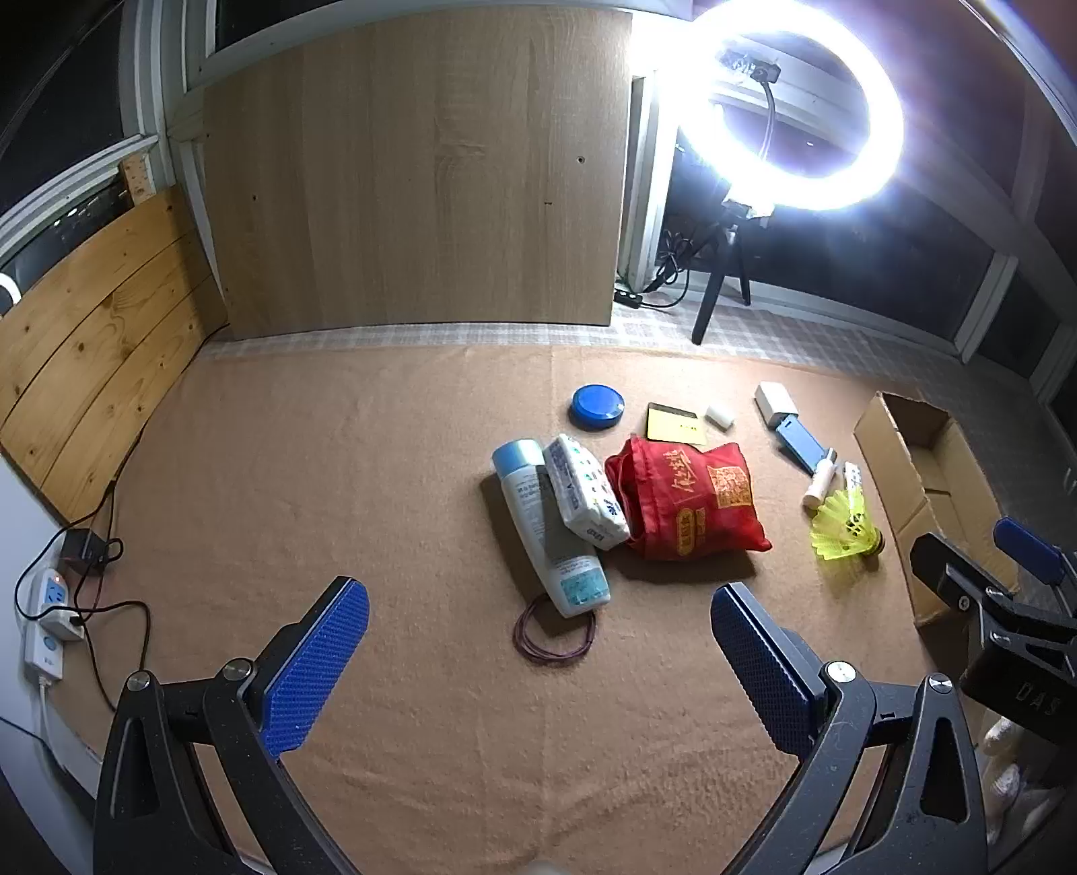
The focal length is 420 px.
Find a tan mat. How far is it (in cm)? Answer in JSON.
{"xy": [337, 472], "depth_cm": 36.5}
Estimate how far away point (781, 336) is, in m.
0.564
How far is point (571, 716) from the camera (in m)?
0.240
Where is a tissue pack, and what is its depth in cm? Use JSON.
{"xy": [583, 495], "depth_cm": 28.2}
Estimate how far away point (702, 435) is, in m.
0.408
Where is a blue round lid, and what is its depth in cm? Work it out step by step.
Location: (596, 406)
Edges: (568, 408), (624, 408)
Size in pixels = 624 - 568 = 56 px
Real size ≈ 5.7 cm
Depth = focal length × real size / size in pixels = 420 × 5.7 / 56 = 42.8 cm
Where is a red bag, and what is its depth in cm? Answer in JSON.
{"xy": [687, 502], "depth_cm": 30.4}
